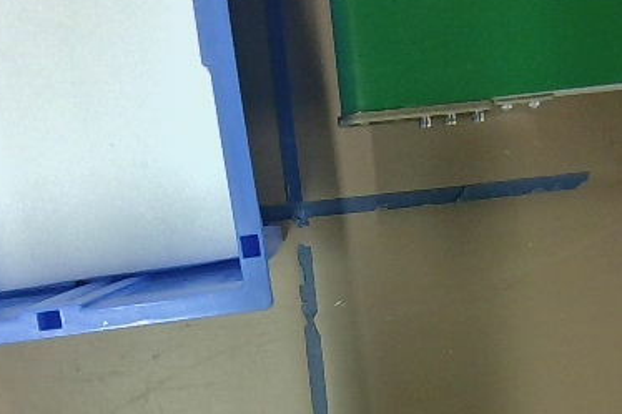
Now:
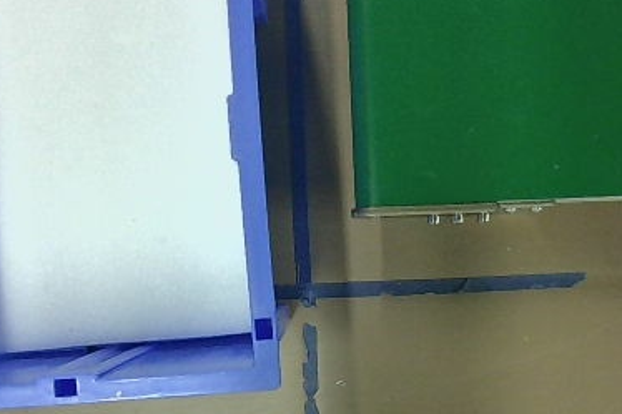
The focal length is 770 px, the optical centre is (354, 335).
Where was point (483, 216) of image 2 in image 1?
[477, 116]
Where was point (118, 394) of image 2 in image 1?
[105, 324]
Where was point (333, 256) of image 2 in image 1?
[324, 173]
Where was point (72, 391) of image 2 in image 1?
[57, 324]
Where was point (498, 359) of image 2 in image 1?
[501, 270]
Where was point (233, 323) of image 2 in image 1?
[223, 247]
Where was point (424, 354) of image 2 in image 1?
[425, 269]
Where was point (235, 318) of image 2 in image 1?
[225, 242]
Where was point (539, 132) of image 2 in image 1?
[533, 18]
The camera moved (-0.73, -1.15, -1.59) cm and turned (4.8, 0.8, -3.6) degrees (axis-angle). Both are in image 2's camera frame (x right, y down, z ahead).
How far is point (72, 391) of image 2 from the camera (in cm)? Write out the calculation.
Match in image 1: (57, 324)
Lens distortion: small
Without the rotation = (57, 324) rotated by (-4.8, -0.8, 3.6) degrees = (43, 370)
Disparity in x = 43 - 72 = -29 px
Pixels from centre = 43 - 354 = -311 px
Depth = (focal length * move right - pixels from centre * move ahead) / disparity = (770 * (-0.73) - (-311) * (-1.59)) / (-29) = (-562.1 - 494.49) / (-29) = -1056.59 / (-29) = 36.4 cm
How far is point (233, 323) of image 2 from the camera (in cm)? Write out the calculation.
Match in image 1: (223, 247)
Lens distortion: small
Without the rotation = (223, 247) rotated by (-4.8, -0.8, 3.6) degrees = (217, 303)
Disparity in y = 303 - 323 = -20 px
Pixels from centre = 303 - 335 = -32 px
Depth = (focal length * move down - pixels from centre * move ahead) / disparity = (770 * (-1.15) - (-32) * (-1.59)) / (-20) = (-885.5 - 50.88) / (-20) = -936.38 / (-20) = 46.8 cm
